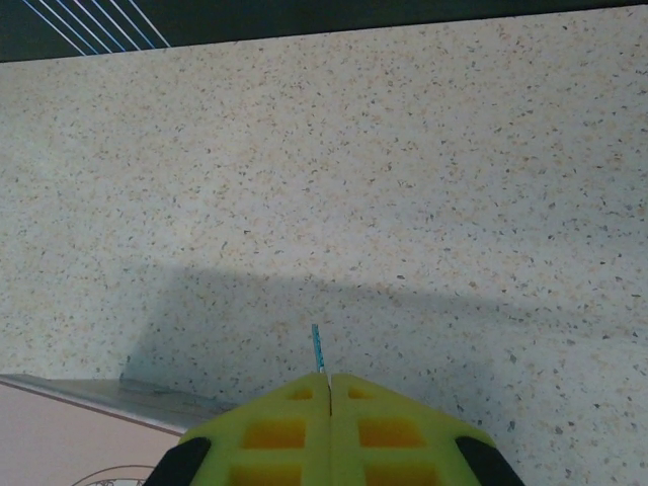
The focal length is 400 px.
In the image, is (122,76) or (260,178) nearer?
(260,178)

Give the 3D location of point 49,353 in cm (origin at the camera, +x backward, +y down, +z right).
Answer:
(-29.6, 8.1, -20.9)

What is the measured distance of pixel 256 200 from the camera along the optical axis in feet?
0.91

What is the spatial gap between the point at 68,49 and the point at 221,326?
34.2cm

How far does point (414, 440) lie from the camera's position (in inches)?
2.70

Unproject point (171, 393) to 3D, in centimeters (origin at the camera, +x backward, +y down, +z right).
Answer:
(-24.0, 8.9, -9.4)

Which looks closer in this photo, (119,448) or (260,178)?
(119,448)

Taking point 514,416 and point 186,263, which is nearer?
point 514,416

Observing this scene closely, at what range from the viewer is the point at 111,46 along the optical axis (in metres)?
0.37

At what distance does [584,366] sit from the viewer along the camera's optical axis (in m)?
0.19

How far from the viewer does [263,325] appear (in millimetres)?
248

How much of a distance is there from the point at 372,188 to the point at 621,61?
0.524ft

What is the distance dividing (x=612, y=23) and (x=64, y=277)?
419 millimetres

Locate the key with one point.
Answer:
(317, 349)

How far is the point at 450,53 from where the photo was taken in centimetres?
26.4

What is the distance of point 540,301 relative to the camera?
0.20 metres

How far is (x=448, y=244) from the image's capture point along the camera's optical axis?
0.745ft

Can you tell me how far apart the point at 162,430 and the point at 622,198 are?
24.6cm
